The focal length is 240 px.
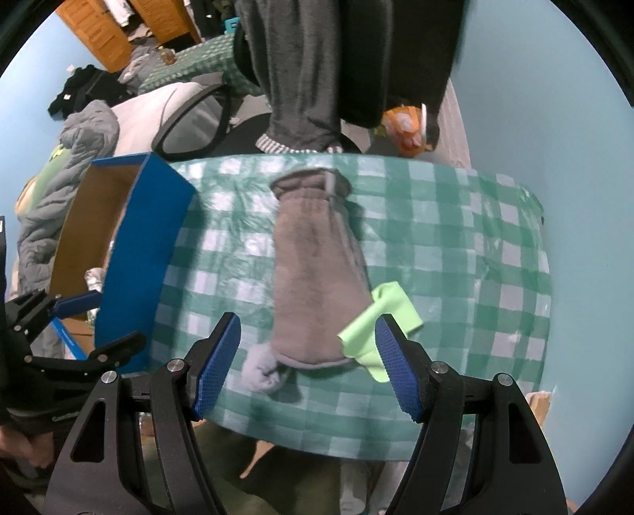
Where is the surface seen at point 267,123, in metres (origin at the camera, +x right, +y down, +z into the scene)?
(-0.117, -0.395, 0.641)

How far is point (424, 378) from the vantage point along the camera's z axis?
0.230ft

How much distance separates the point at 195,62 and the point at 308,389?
5.836 ft

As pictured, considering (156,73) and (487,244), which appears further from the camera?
(156,73)

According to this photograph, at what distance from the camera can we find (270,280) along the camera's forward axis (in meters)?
0.288

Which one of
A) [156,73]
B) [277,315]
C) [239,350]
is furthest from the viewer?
[156,73]

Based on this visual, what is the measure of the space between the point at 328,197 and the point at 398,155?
0.229 metres

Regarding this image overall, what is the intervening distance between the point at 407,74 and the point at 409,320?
0.948 meters

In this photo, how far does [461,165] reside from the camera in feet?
1.865

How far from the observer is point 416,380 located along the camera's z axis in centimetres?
7.0

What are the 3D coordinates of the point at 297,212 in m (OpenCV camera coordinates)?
(-0.009, -0.044, 0.239)

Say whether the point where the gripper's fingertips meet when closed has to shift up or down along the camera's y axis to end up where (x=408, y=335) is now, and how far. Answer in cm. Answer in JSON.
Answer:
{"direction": "down", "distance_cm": 5.0}

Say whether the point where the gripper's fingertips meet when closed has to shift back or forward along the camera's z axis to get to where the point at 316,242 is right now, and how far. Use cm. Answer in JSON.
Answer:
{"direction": "forward", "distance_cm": 11.1}

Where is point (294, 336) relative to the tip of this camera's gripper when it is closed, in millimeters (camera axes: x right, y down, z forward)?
(-12, 39, 93)

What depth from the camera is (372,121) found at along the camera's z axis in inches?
17.23

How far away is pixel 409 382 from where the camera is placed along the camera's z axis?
0.074 m

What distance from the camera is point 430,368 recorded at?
0.074 meters

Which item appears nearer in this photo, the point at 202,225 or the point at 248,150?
the point at 202,225

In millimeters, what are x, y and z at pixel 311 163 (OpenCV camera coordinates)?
(6, -127, 315)

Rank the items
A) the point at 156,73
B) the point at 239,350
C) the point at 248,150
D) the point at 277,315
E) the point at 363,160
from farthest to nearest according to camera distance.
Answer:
the point at 156,73 > the point at 248,150 > the point at 363,160 > the point at 239,350 > the point at 277,315

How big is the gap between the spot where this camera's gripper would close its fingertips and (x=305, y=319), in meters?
0.098

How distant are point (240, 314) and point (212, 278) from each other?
2.50 inches

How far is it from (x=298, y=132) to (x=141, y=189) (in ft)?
1.465

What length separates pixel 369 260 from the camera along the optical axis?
0.891ft

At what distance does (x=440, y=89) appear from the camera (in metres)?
0.713

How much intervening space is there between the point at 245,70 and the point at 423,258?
64.1 centimetres

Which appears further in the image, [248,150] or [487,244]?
[248,150]
